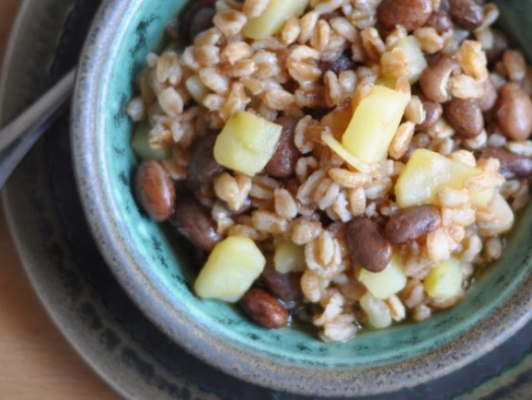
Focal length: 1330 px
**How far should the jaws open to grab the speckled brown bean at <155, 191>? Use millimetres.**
11 mm.

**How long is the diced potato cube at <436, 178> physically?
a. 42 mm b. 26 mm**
b. 26 mm

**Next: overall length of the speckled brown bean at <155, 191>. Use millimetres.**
17 mm.

